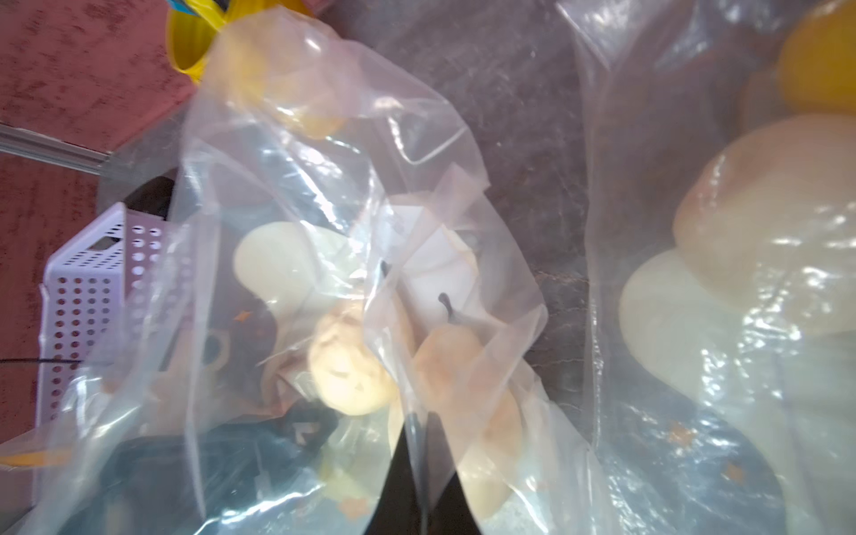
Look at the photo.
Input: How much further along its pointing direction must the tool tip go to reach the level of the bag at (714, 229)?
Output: 1.9 in.
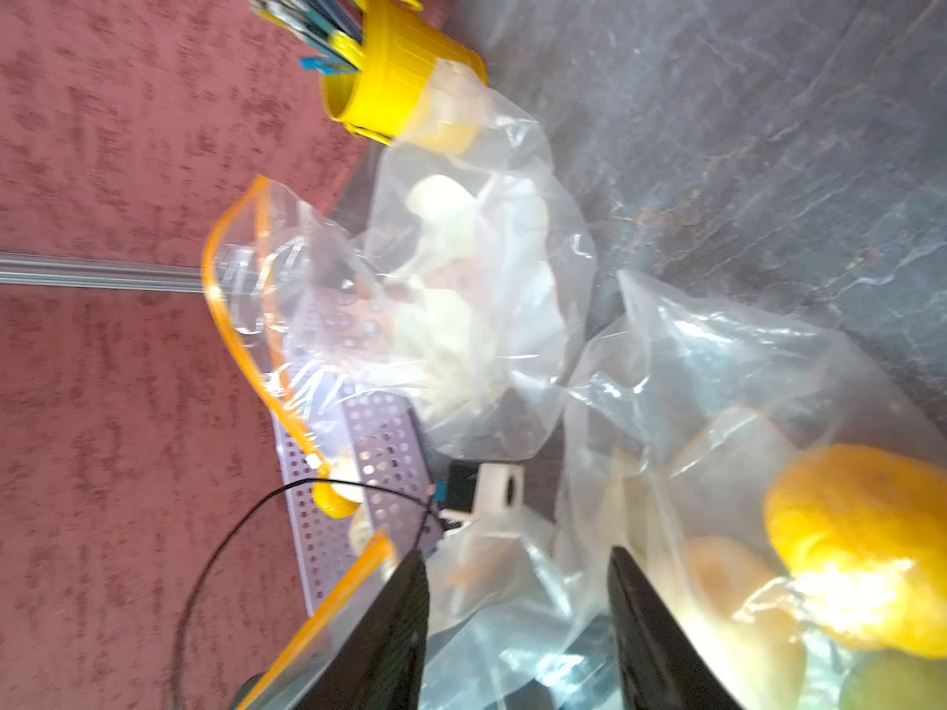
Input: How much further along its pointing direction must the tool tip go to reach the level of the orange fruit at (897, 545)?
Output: 1.2 in.
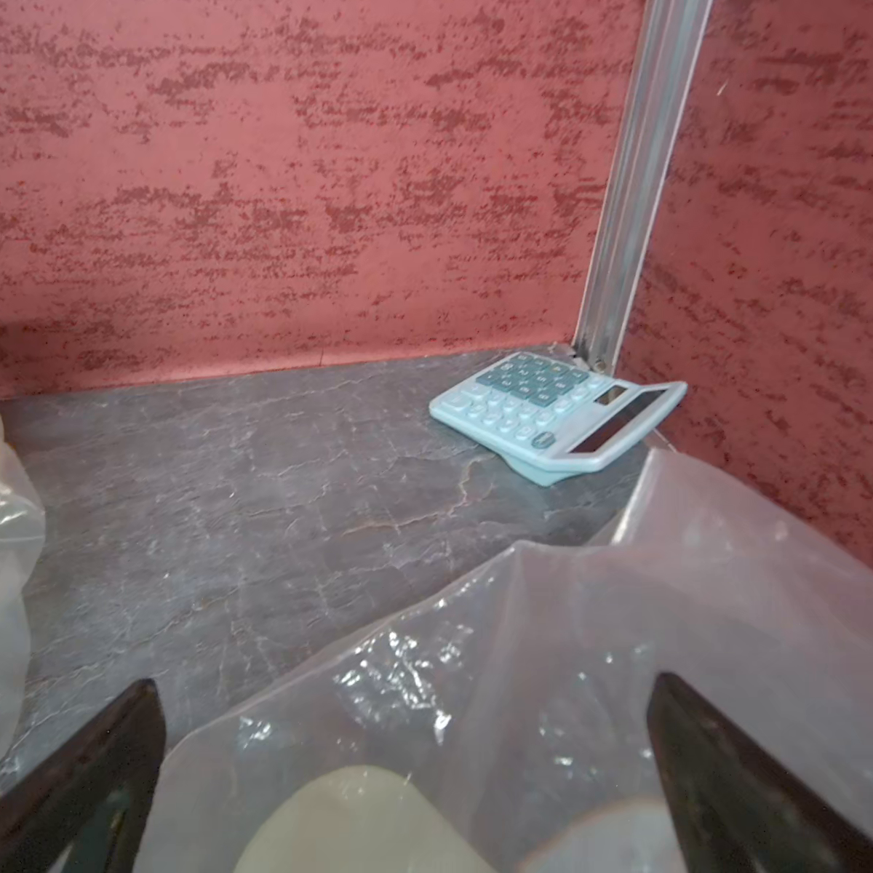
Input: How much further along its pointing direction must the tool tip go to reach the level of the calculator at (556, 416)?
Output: 9.8 in.
